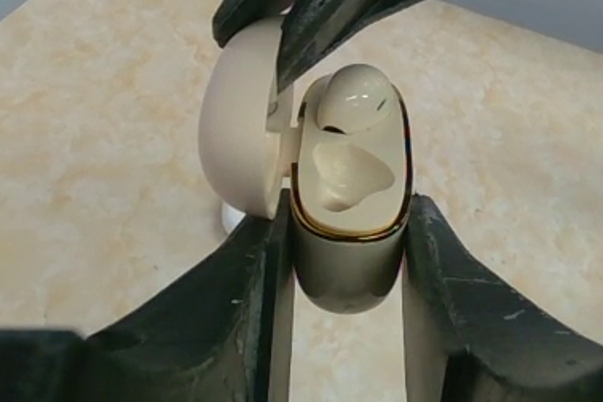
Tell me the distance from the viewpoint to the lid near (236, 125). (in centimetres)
The camera is 12.0 cm from the lid near (236, 125).

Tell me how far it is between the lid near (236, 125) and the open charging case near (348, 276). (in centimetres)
Estimated: 3.4 cm.

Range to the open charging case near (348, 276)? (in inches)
Approximately 4.9 in.

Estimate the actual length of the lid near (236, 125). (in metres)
I'd put the lid near (236, 125) at 0.035 m.

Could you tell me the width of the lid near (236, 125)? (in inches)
Around 0.7 in across.

